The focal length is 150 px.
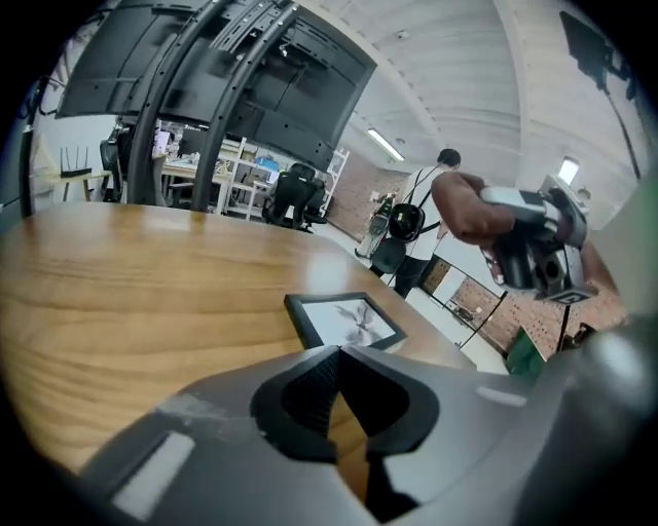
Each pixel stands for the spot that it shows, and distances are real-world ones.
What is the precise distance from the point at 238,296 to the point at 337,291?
0.546 ft

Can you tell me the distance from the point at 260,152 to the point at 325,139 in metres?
2.869

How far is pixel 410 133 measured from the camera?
2.325 meters

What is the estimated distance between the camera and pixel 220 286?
175mm

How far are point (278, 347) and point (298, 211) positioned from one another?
2006 millimetres

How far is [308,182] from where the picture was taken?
176.0 cm

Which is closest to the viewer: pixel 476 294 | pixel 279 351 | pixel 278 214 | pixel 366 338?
pixel 279 351

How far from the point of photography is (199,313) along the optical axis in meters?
0.130

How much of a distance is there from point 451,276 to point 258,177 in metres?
4.350

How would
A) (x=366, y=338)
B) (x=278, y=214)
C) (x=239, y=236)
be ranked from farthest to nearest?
(x=278, y=214)
(x=239, y=236)
(x=366, y=338)

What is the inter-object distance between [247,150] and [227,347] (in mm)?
3555

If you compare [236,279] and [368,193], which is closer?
[236,279]

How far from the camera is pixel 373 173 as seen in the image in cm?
391.0

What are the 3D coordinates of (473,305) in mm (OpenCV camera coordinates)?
(2669, 750, 2359)

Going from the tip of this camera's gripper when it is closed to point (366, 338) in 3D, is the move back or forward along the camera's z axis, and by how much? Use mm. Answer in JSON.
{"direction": "forward", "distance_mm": 79}

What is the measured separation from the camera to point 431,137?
2.111 meters

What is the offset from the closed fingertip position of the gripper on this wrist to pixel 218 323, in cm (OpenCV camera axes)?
(-12.6, 0.4, 2.3)

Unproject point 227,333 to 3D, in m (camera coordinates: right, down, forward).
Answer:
(-0.105, 0.066, 0.129)

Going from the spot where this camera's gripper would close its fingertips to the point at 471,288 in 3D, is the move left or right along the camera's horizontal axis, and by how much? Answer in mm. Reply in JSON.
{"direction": "right", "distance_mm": 2610}

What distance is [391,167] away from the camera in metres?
3.566

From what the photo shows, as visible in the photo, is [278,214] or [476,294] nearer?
[278,214]

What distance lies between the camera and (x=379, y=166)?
12.330ft

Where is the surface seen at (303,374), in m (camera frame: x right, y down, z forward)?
(-0.016, 0.055, 0.070)

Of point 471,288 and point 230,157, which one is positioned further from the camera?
point 471,288

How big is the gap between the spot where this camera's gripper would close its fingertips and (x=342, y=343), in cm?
6.7

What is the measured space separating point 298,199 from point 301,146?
1.440 m

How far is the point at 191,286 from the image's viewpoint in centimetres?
15.1
